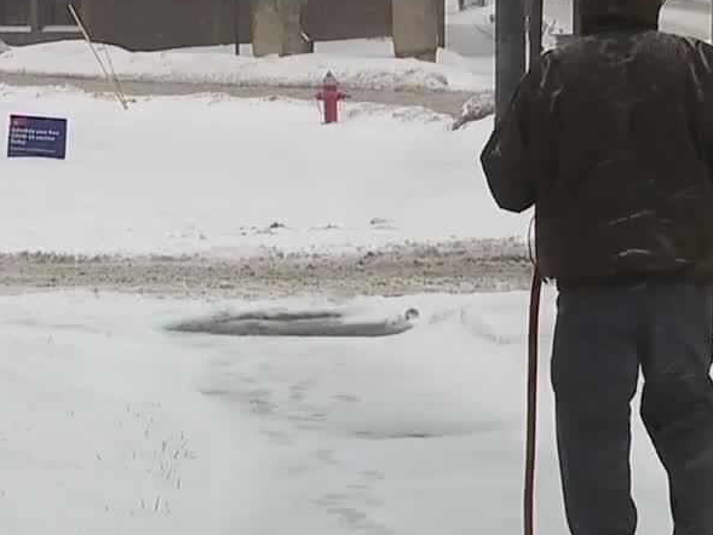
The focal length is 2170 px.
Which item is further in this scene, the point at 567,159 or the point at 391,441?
the point at 391,441

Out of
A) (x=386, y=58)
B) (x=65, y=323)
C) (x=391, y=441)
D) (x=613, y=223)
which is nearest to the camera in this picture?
(x=613, y=223)

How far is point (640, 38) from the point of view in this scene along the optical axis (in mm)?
5943

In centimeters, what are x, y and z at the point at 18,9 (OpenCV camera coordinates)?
(-857, -656, 5533)

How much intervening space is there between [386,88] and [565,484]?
36.7 m

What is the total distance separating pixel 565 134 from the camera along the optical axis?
5.90 meters

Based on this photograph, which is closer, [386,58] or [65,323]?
[65,323]

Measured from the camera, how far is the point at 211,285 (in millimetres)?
16109

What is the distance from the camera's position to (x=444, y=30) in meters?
56.9

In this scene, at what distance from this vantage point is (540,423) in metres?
9.96

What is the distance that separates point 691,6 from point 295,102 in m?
27.7

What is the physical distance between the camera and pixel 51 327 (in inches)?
507

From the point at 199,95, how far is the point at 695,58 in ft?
108

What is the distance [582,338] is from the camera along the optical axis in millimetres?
5935

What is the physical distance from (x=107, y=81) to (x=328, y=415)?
3506 cm

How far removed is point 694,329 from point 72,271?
38.1 feet

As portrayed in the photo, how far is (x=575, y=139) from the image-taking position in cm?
589

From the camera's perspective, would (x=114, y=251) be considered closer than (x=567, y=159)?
No

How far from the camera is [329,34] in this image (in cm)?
5343

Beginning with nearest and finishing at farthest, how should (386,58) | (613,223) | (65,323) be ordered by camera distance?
(613,223)
(65,323)
(386,58)

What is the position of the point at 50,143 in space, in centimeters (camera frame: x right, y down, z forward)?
(-369, -149, 2622)

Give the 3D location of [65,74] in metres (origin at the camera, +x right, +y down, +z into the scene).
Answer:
(-6.33, -4.21, 47.48)

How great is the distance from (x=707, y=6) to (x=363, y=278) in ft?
148
